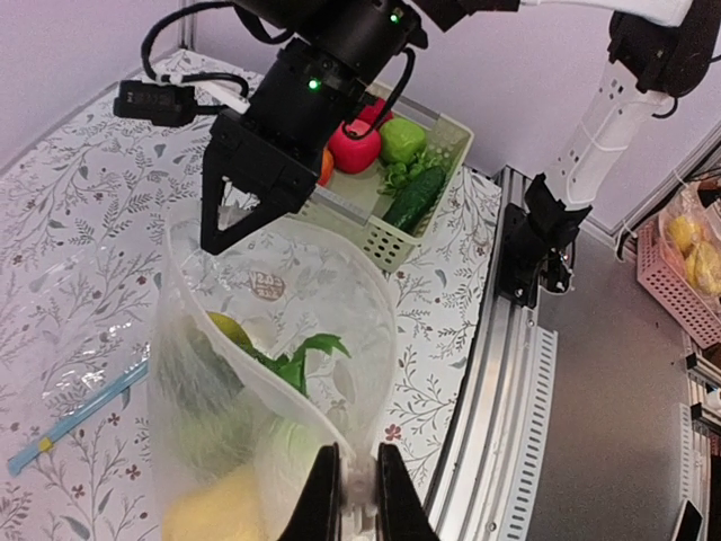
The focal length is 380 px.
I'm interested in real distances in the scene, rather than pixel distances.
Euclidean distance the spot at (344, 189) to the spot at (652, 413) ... 614 mm
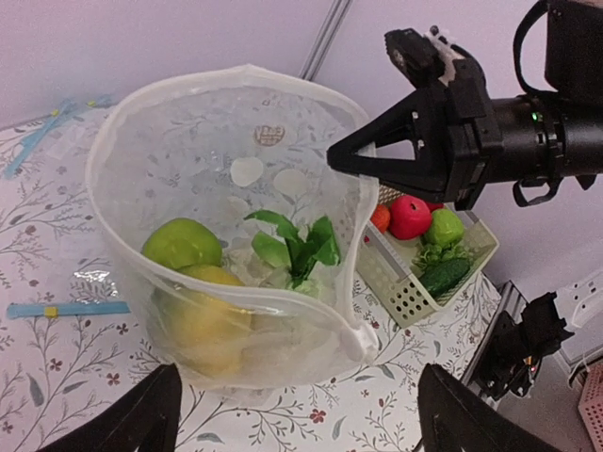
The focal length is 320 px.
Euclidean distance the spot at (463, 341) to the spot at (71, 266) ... 566 mm
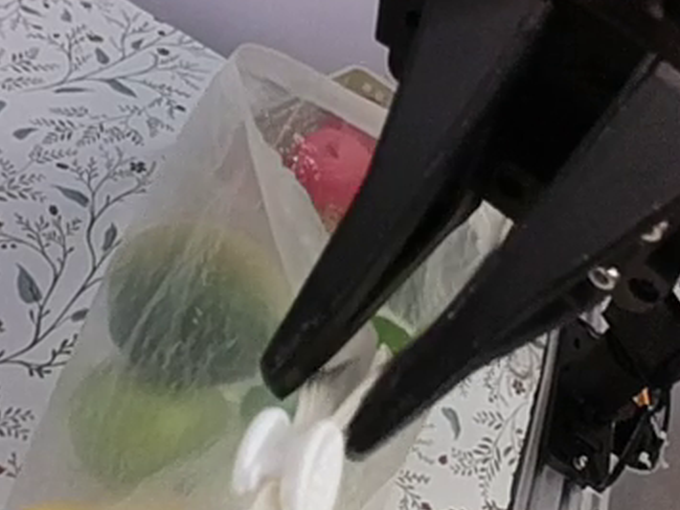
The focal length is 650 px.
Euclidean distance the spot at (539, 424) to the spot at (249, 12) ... 535 mm
